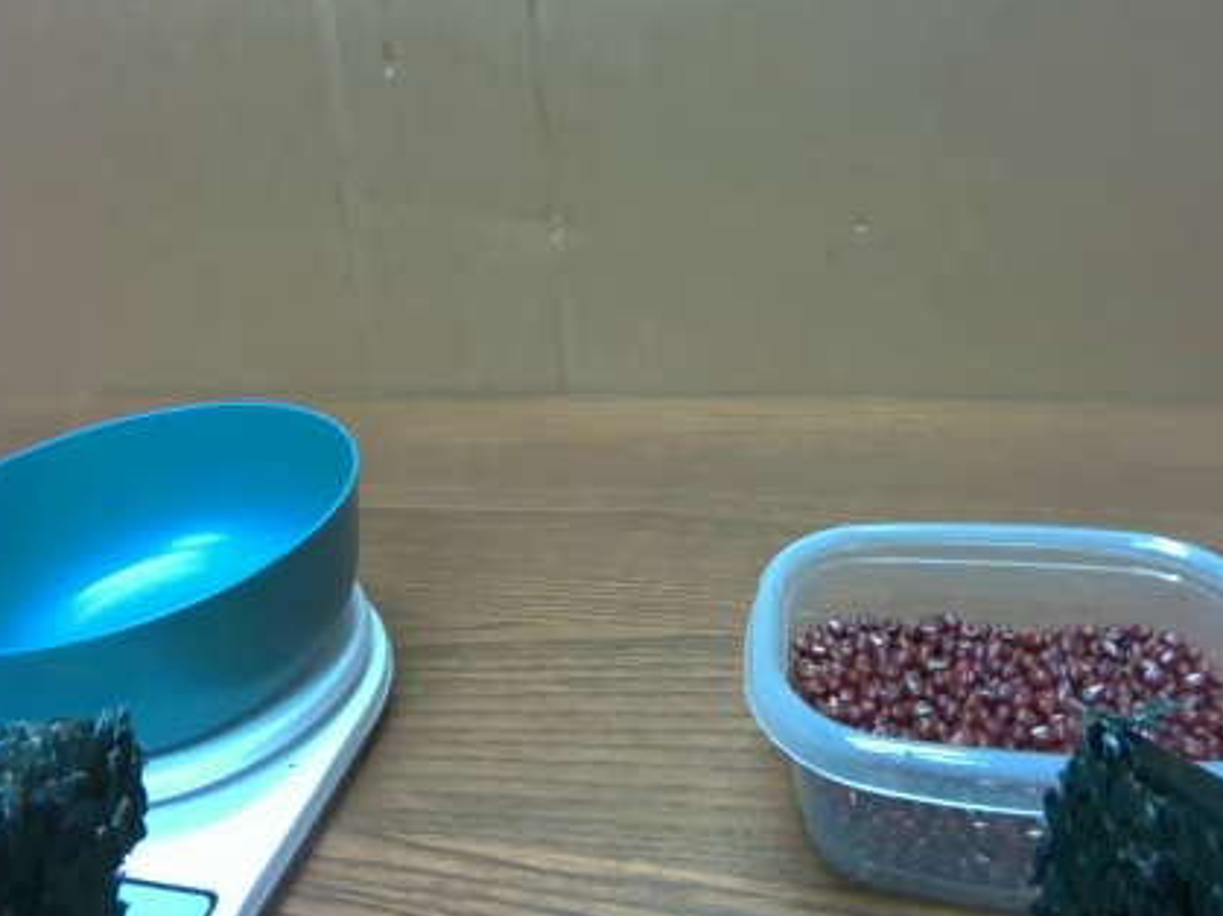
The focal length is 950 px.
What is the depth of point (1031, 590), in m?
0.33
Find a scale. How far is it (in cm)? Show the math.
Location: (243, 789)
Endpoints: (196, 743), (319, 821)
Apparent size = sqrt((319 - 196)^2 + (821 - 743)^2) = 146 px
Physical size ≈ 4.8 cm
Depth = focal length * physical size / apparent size = 950 * 4.8 / 146 = 31.2 cm
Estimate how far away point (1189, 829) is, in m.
0.08
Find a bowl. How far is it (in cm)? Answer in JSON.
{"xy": [126, 573], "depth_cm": 39.7}
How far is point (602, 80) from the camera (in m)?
0.57
